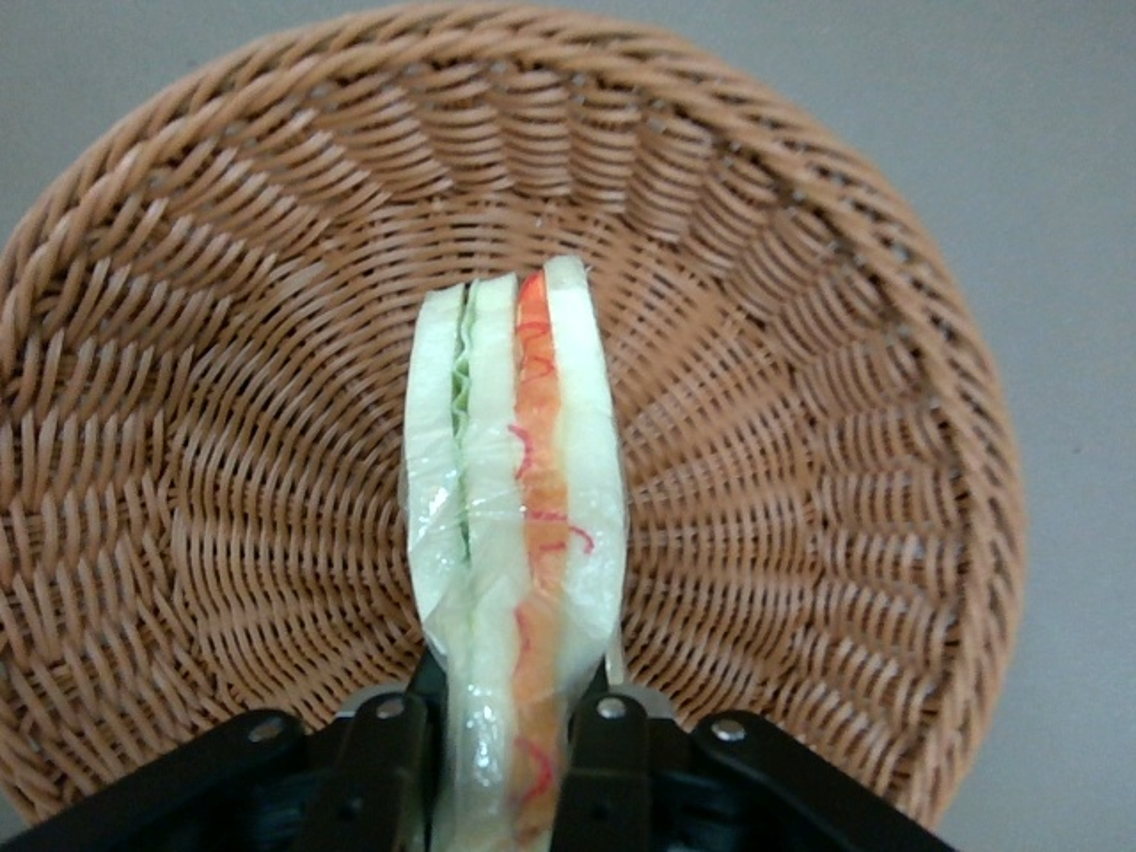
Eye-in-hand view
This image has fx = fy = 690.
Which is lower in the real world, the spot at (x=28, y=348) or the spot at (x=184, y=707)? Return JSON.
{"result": "spot at (x=184, y=707)"}
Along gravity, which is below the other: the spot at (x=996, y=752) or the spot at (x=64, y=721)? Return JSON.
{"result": "spot at (x=996, y=752)"}
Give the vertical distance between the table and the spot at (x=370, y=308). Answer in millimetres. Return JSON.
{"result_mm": 16}
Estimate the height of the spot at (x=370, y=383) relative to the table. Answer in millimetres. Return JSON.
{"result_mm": 16}
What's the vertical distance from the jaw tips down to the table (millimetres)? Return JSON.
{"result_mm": 78}
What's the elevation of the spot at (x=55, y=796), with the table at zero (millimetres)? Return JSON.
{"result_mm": 52}
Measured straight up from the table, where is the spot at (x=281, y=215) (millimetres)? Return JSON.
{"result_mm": 26}
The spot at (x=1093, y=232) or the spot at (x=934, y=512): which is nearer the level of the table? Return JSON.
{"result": "spot at (x=1093, y=232)"}
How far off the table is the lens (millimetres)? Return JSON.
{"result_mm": 233}
